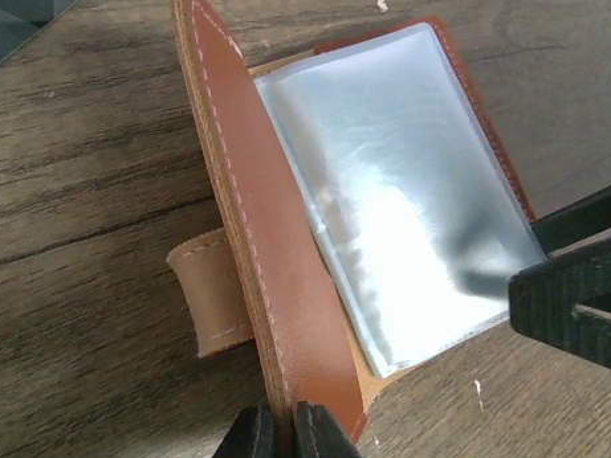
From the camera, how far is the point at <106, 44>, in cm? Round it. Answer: 13
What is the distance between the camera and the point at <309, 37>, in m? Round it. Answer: 0.17
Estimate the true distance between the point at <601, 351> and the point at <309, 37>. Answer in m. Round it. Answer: 0.12
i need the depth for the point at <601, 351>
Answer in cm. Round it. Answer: 13
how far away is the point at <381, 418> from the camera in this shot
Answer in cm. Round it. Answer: 16
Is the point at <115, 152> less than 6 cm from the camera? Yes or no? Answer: no
